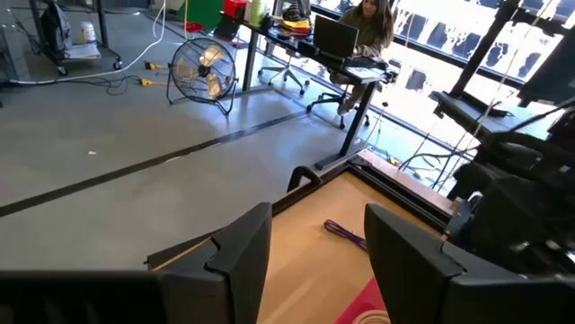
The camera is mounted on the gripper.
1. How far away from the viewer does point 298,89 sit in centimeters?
Measured from the camera, point 298,89 is 364 cm away.
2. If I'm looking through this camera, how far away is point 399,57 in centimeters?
Measured from the camera, point 399,57 is 331 cm away.
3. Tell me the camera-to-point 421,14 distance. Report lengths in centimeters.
From where the picture was taken, point 421,14 is about 306 cm away.
